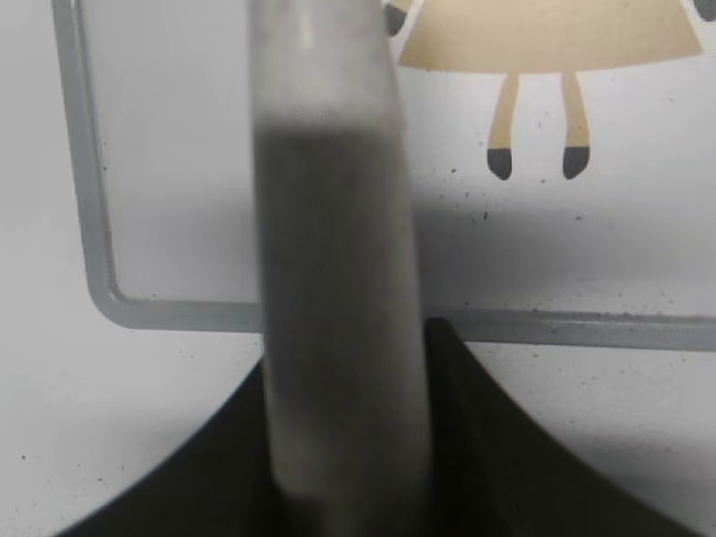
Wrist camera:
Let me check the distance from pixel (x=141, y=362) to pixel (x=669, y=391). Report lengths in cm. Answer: 13.9 centimeters.
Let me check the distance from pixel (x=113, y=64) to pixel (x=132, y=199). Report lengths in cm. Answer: 3.3 centimeters.
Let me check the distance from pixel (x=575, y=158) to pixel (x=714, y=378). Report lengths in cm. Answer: 6.3 centimeters.
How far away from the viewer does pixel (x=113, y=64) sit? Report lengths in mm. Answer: 151 millimeters.
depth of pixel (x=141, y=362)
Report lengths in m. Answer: 0.179 meters.
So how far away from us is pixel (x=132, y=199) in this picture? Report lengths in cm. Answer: 15.9 centimeters.
